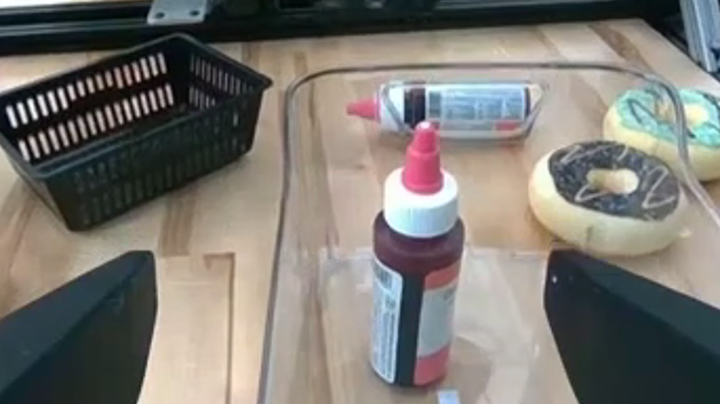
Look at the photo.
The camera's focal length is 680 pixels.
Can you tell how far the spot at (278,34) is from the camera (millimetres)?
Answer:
The camera is 591 mm from the spot at (278,34).
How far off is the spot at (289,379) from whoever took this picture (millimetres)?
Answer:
Approximately 307 mm.
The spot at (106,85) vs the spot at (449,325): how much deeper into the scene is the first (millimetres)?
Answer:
Looks like 164 mm.
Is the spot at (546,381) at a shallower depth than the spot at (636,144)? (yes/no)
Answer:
Yes
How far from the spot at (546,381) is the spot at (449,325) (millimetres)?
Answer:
Roughly 57 mm in a straight line.
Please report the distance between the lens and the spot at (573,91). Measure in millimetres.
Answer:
Somewhere near 521 mm.
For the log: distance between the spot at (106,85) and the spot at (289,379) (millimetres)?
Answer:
Somewhere around 257 mm.
